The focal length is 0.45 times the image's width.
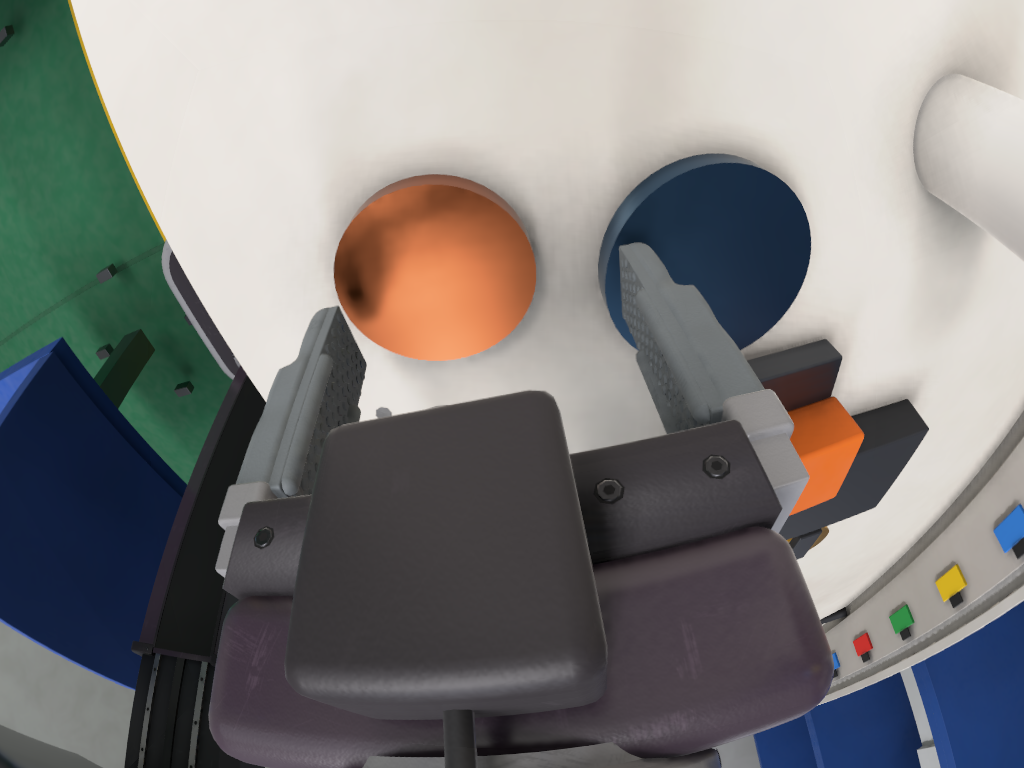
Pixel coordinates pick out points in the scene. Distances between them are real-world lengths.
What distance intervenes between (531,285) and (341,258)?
7.1cm

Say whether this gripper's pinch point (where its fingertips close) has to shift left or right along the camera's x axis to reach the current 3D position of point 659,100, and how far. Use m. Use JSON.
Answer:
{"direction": "right", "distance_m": 0.061}

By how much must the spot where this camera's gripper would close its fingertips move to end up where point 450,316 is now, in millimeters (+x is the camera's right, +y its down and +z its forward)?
(-14, 0, 22)

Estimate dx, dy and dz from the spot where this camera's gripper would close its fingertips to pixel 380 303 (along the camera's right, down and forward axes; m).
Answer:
(-0.041, -0.005, 0.015)

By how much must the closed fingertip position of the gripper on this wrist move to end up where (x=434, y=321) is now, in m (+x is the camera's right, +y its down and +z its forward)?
(-0.021, 0.002, 0.023)

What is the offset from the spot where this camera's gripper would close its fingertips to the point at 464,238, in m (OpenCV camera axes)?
(-0.007, -0.025, 0.000)

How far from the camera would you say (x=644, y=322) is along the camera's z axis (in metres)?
0.132

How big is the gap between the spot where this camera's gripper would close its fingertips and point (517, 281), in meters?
0.022

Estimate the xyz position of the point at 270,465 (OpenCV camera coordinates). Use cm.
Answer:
(-5.7, 1.9, 9.9)

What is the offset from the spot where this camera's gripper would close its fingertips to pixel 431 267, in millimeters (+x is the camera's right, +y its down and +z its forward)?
(-19, -16, 7)

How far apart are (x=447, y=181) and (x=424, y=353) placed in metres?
0.072

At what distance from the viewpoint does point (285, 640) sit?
0.187 ft

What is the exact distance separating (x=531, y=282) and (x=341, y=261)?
7.1 centimetres

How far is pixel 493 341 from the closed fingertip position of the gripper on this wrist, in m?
0.034

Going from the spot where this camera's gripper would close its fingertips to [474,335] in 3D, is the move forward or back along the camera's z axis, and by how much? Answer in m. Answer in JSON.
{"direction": "forward", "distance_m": 0.030}

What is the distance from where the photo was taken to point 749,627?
48 mm

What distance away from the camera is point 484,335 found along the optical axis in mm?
186

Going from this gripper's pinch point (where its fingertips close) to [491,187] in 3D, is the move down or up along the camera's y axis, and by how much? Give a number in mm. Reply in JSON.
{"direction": "up", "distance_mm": 44}

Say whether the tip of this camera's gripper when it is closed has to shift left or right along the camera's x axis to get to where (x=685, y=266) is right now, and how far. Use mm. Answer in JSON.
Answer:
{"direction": "right", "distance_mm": 78}

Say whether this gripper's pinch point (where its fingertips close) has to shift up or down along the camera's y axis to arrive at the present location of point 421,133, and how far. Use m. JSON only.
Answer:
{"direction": "up", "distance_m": 0.059}
